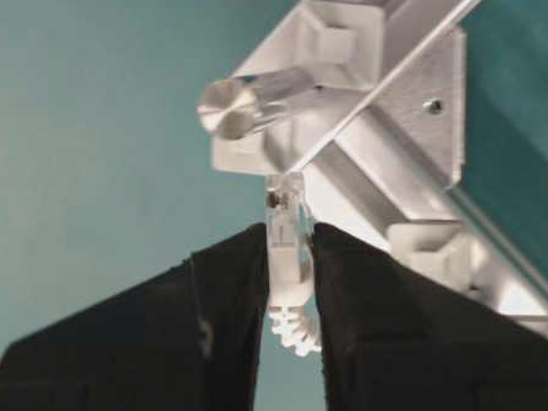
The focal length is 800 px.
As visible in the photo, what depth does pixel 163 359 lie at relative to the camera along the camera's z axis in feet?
0.269

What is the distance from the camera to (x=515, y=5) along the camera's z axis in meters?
0.212

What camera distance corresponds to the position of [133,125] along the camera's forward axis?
0.823 ft

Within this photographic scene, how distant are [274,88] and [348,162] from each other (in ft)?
0.136

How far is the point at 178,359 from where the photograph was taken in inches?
3.23

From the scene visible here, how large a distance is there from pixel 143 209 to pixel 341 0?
0.098 metres

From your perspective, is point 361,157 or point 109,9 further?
point 109,9

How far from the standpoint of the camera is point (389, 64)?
0.191 m

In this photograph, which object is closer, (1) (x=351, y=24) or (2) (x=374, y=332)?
(2) (x=374, y=332)

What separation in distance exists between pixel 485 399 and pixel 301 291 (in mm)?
84

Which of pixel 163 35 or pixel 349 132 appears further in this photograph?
pixel 163 35

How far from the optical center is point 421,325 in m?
0.091

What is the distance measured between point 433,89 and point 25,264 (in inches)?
5.98

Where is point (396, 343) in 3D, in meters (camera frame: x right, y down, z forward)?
(0.013, 0.015, 0.086)

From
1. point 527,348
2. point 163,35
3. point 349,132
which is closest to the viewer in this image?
point 527,348

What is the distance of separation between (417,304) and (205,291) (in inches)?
1.07

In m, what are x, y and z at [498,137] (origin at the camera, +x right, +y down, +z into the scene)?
(0.061, -0.019, 0.219)

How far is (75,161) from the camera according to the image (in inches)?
10.20

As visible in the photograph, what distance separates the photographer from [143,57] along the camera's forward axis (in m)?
0.246

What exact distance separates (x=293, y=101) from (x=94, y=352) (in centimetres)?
10.7

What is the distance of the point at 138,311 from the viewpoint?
0.312 feet

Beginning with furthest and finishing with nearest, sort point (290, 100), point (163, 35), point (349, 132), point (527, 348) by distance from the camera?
point (163, 35)
point (349, 132)
point (290, 100)
point (527, 348)

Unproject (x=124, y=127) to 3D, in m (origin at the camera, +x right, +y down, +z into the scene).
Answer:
(-0.047, -0.024, 0.252)
